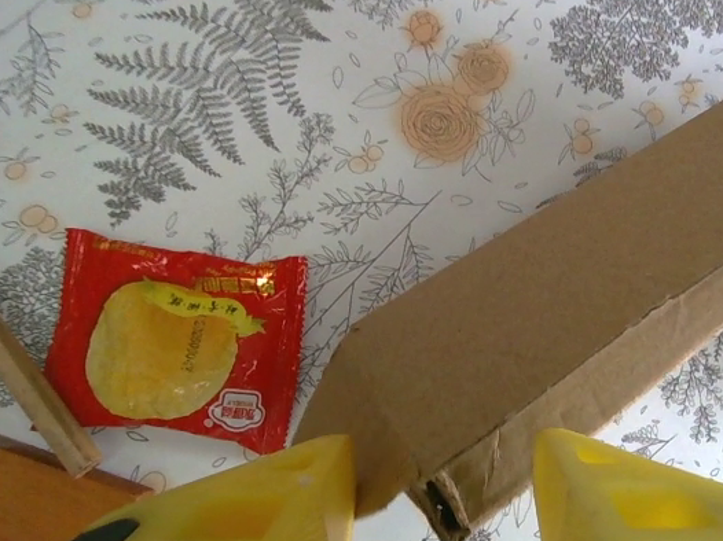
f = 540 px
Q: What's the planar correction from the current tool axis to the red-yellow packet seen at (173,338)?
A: Left: 11.2 cm and down: 5.3 cm.
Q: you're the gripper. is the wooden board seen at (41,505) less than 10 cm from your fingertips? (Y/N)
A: N.
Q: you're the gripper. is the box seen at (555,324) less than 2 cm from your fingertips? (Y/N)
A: N.
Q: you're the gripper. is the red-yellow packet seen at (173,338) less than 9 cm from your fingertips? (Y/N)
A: N.
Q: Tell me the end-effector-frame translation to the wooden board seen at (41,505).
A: Left: 15.1 cm, down: 9.8 cm and forward: 7.0 cm.
